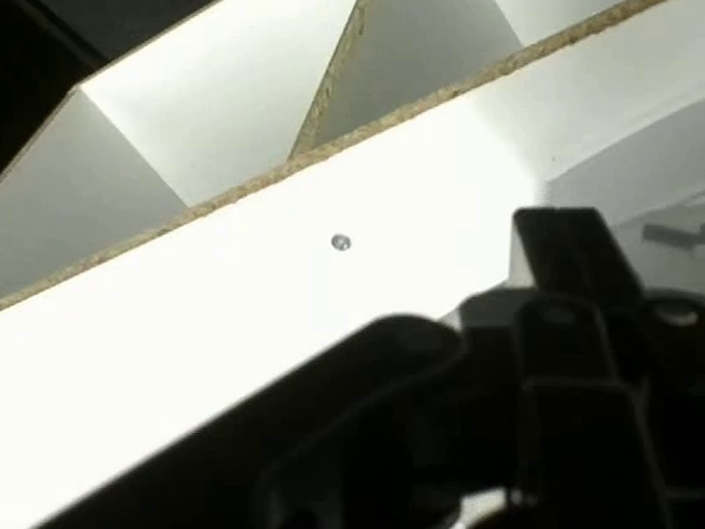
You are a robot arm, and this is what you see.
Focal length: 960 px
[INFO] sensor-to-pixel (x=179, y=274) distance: 386 mm
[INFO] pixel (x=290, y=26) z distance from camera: 644 mm
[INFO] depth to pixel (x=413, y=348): 117 mm
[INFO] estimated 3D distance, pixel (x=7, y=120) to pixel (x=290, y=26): 623 mm
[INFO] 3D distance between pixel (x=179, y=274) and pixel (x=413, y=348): 279 mm
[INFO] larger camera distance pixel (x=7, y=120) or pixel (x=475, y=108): pixel (x=7, y=120)
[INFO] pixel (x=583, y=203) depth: 287 mm
